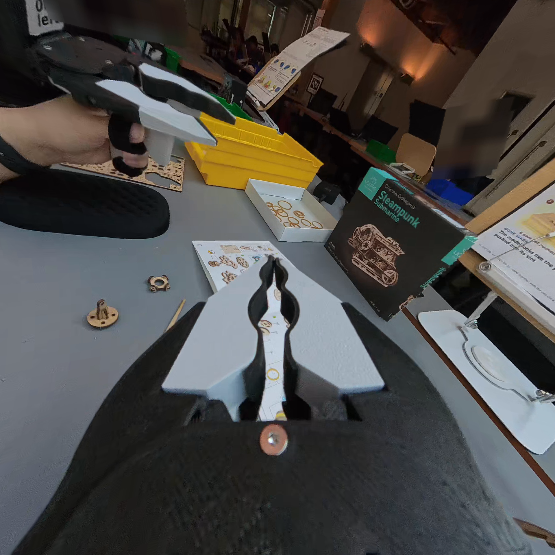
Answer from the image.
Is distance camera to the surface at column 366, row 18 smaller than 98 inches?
No.
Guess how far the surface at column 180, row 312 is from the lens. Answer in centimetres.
26.4 centimetres.
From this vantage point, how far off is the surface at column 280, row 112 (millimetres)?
4019 millimetres.
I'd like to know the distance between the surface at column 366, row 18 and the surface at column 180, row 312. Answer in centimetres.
681.9 centimetres.
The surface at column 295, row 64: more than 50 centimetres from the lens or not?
Yes.
